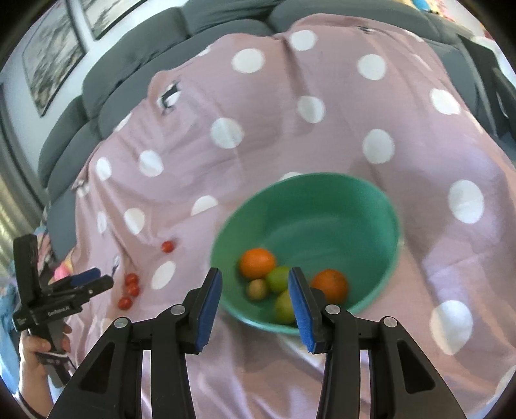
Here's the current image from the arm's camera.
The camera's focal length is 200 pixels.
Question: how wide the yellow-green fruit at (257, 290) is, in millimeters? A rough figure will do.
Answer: 27

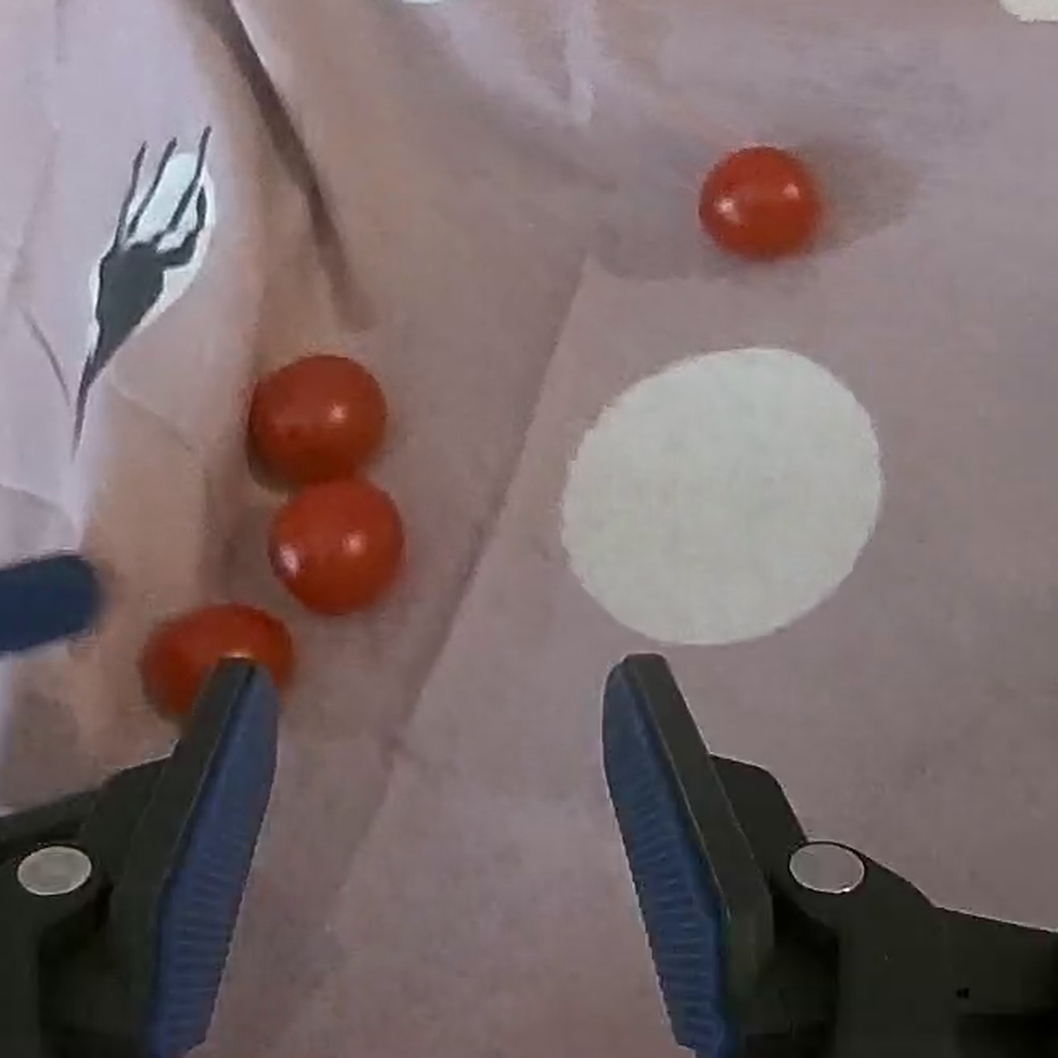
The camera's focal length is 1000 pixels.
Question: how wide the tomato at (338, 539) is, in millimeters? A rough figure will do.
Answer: 29

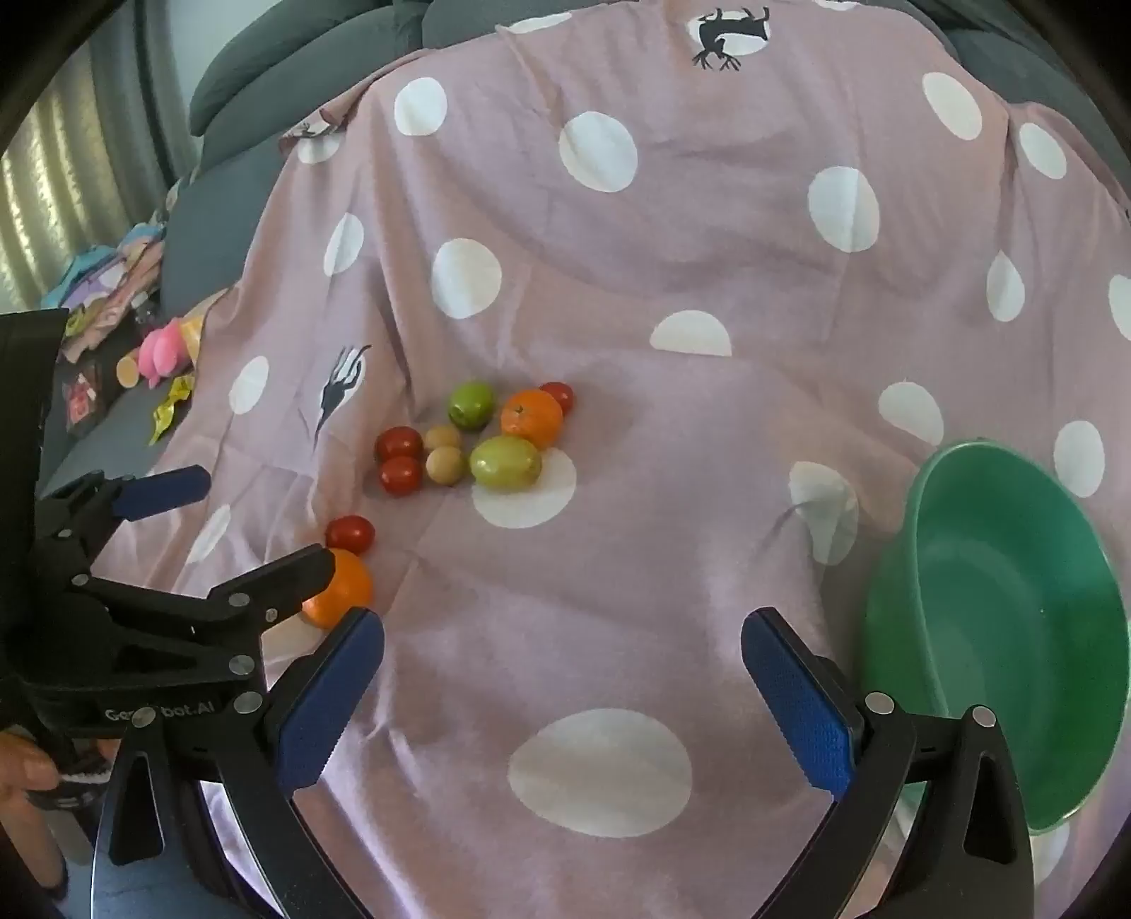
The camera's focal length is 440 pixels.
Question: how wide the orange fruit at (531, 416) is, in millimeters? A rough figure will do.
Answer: 40

